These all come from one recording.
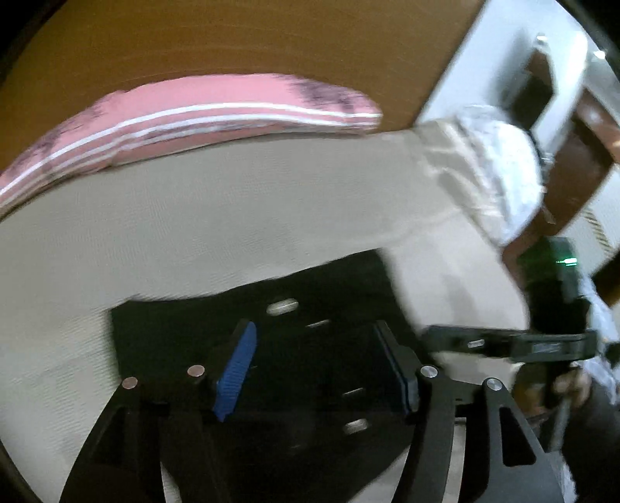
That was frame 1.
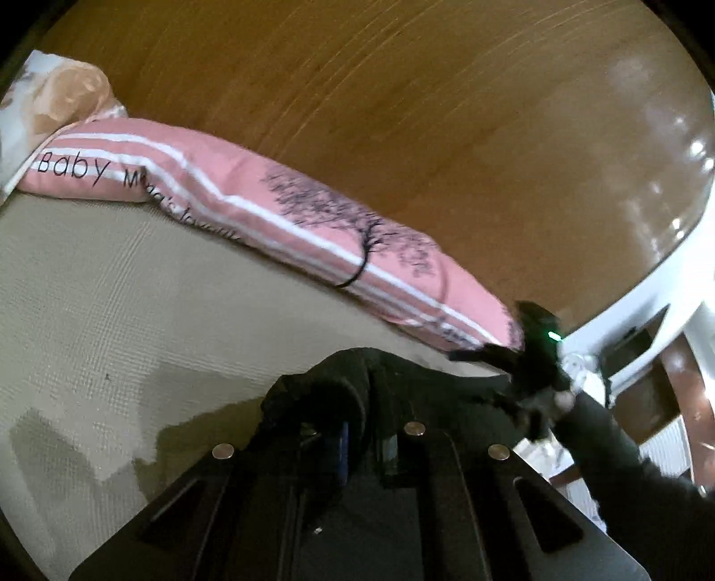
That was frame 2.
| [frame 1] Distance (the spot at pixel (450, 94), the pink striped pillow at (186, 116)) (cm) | 94.1 |
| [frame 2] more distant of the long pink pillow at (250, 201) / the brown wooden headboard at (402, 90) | brown wooden headboard |
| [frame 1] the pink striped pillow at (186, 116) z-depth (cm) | 27.3 |
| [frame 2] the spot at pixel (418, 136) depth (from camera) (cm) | 36.4 |
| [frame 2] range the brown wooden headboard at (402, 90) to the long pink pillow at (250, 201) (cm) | 27.3 |
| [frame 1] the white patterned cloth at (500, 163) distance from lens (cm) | 68.1 |
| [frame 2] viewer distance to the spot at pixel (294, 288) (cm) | 29.5 |
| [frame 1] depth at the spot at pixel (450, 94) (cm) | 65.5 |
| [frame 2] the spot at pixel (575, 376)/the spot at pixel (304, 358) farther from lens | spot at pixel (575, 376) |
